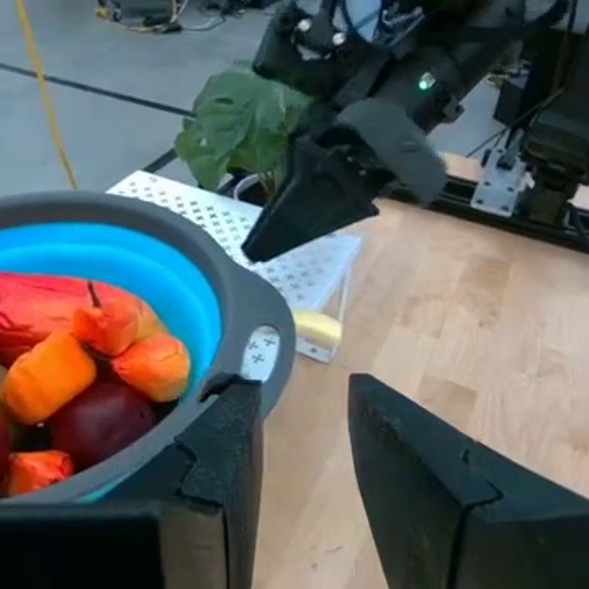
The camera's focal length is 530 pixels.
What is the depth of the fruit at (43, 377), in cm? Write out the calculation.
Physical size ≈ 2.8 cm
Opposite edges: (24, 352), (64, 403)
Size in the image = √((64 - 24)² + (403 - 352)²) = 65 px
Distance from the camera = focal length · physical size / size in the image = 530 · 2.8 / 65 = 22.8 cm
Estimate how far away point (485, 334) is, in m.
0.538
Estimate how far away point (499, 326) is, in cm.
54.7
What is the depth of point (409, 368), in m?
0.502
